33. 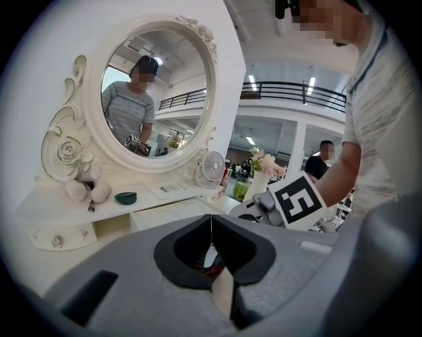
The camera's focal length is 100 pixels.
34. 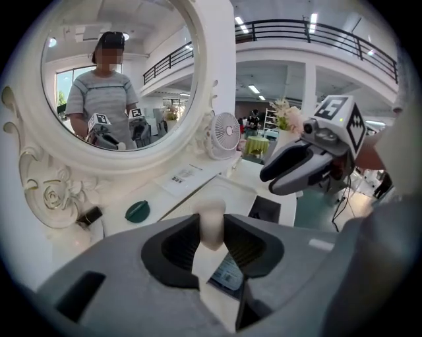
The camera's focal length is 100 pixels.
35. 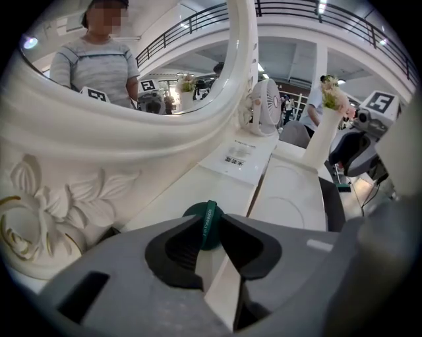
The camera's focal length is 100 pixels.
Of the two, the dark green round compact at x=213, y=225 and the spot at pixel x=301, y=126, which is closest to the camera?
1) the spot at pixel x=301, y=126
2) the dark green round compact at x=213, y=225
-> 2)
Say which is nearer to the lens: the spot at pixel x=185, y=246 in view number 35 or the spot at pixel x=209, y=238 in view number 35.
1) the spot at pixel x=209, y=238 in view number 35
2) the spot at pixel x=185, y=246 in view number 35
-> 2)
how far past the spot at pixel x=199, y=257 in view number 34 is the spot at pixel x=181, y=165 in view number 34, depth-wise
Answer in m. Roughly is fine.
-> 0.2 metres
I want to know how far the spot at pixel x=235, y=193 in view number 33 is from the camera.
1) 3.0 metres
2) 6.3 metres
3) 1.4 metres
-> 1)
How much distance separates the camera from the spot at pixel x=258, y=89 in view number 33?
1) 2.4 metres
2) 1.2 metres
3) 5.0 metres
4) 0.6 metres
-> 1)
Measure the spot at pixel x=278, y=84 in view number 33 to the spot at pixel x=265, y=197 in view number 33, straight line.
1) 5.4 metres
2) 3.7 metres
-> 2)
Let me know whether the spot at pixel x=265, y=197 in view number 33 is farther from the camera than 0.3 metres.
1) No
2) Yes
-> 1)
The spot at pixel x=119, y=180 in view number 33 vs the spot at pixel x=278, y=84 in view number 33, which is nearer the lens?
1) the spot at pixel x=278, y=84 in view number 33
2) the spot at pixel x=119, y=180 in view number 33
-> 2)
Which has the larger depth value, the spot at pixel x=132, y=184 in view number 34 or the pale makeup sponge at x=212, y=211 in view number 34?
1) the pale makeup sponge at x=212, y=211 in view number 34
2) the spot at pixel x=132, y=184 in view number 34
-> 2)
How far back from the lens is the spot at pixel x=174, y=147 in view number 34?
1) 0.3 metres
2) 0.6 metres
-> 1)
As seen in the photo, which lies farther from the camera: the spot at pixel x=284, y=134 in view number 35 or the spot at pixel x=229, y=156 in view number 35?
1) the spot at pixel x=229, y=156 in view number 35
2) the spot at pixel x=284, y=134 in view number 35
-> 2)
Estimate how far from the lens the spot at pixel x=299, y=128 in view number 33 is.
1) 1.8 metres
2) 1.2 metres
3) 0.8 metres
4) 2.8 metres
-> 1)
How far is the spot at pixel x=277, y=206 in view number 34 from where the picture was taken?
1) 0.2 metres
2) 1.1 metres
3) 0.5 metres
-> 1)
